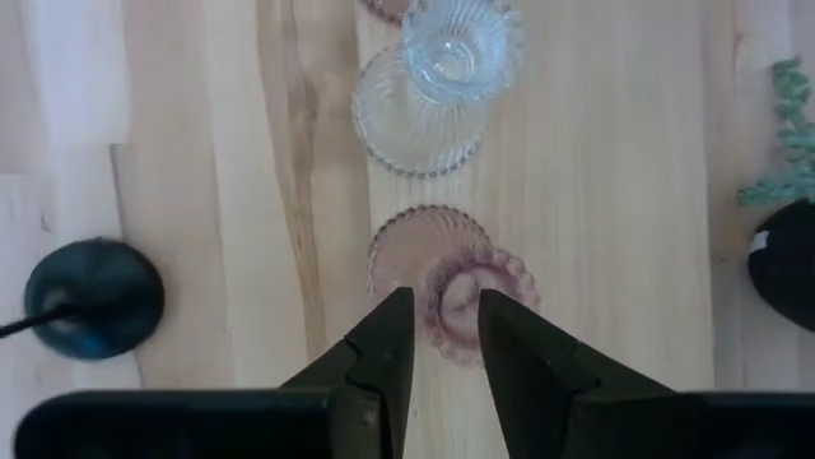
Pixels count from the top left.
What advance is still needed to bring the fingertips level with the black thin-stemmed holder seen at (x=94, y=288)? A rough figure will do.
10 centimetres.
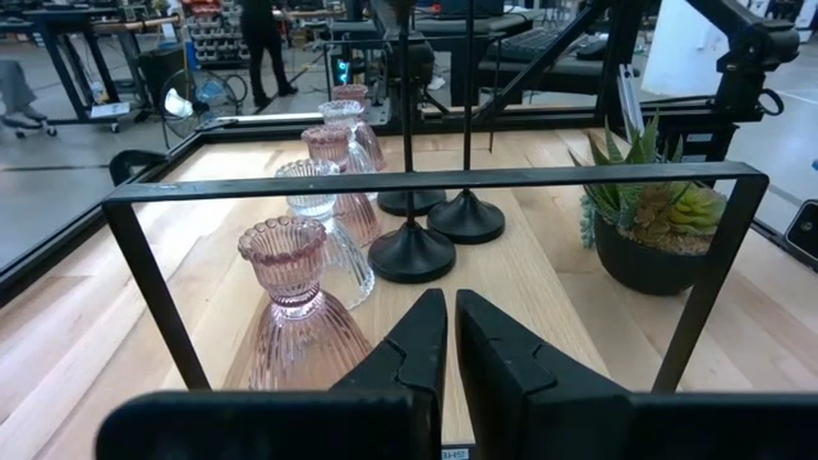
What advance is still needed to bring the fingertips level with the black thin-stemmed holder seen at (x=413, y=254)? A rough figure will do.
25 centimetres.
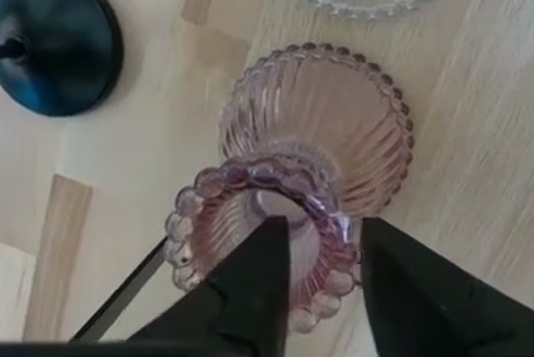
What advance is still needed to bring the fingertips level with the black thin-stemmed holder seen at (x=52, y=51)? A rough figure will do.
13 centimetres.
